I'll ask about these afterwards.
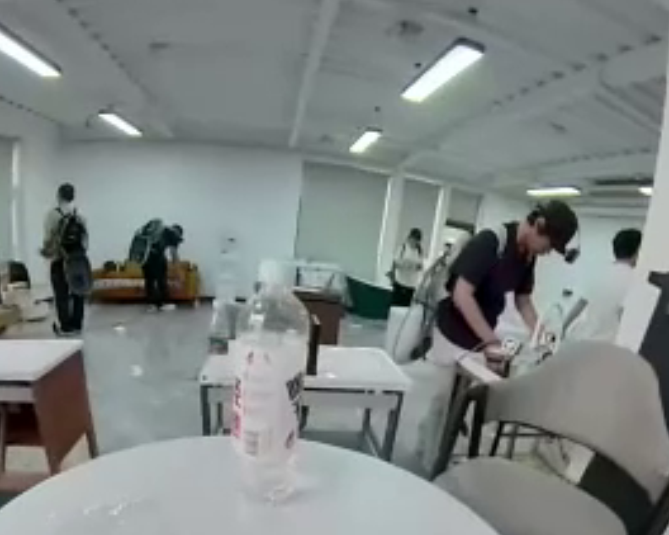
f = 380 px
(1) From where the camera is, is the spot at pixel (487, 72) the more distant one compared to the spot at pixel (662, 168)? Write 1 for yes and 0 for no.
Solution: 1
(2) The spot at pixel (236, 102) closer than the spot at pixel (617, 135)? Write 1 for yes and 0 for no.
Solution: 0
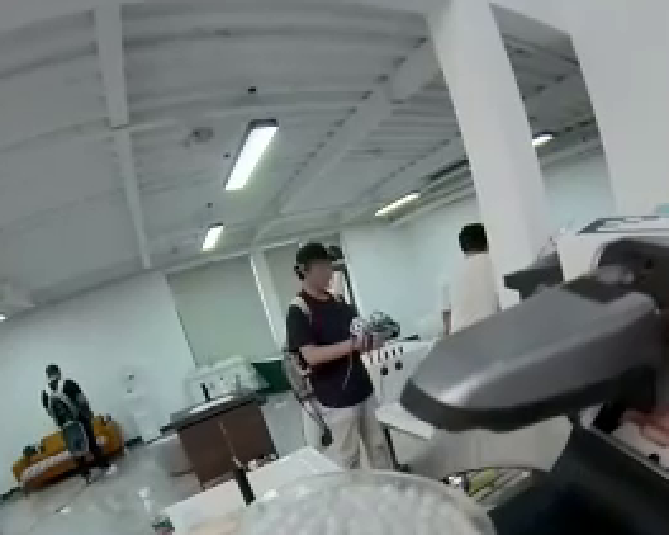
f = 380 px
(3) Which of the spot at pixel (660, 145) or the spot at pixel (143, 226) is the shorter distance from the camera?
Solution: The spot at pixel (660, 145).
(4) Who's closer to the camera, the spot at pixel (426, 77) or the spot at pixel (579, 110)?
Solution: The spot at pixel (426, 77).
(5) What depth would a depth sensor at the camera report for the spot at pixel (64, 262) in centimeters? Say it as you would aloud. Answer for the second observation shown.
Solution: Four hundred sixty-five centimetres.
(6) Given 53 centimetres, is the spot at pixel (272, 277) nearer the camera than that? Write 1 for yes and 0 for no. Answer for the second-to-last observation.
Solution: 1
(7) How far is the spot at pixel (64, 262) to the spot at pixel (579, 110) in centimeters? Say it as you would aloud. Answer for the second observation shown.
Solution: Six hundred fifty-five centimetres.
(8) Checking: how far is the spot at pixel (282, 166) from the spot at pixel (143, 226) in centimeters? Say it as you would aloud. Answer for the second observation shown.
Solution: One hundred sixty-six centimetres.
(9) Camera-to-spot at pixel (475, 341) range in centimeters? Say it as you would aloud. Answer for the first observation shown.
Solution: One hundred seventy-four centimetres.
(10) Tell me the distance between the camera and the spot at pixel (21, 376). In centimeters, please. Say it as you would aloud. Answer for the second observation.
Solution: Four hundred ninety-one centimetres.
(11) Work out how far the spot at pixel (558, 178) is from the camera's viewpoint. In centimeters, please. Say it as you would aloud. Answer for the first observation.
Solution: Five hundred twenty-four centimetres.
